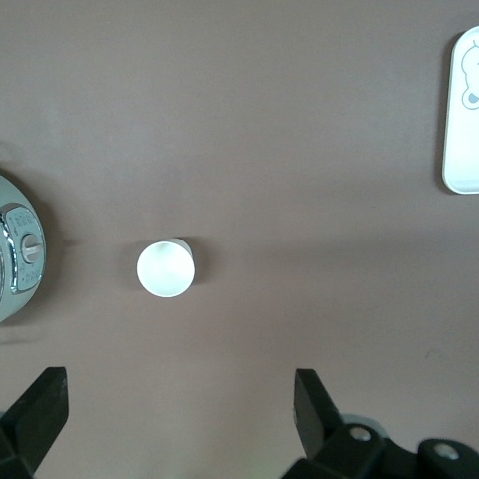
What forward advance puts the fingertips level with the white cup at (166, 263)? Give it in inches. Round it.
14 in
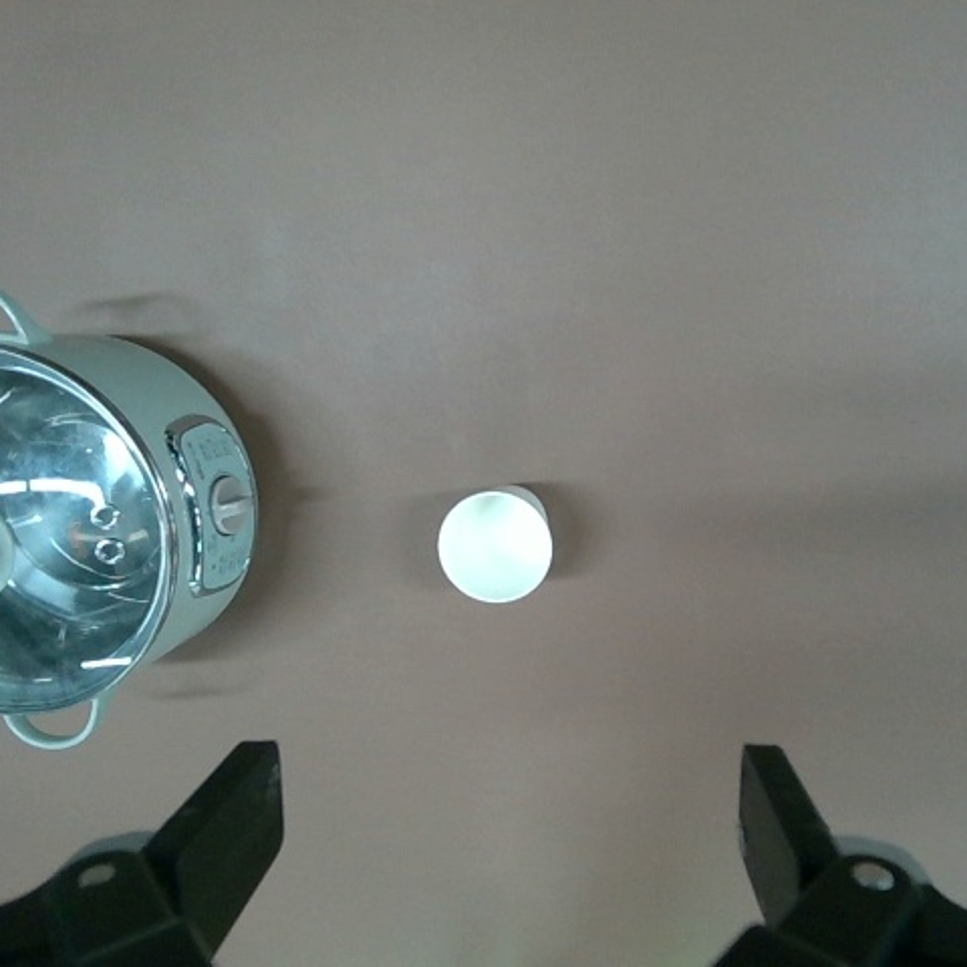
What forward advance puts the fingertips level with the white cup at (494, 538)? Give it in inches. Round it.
14 in
